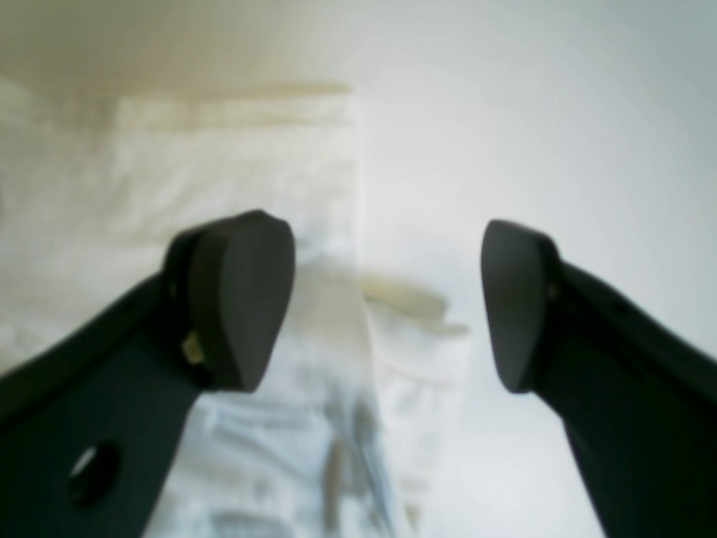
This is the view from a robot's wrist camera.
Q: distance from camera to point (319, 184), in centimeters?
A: 19.8 centimeters
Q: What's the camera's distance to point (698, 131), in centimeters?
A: 21.2 centimeters
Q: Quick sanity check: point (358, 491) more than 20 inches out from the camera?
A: no
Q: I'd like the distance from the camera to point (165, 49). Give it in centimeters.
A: 19.3 centimeters
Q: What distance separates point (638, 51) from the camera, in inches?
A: 8.2 inches
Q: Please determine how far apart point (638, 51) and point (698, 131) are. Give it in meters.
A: 0.054 meters
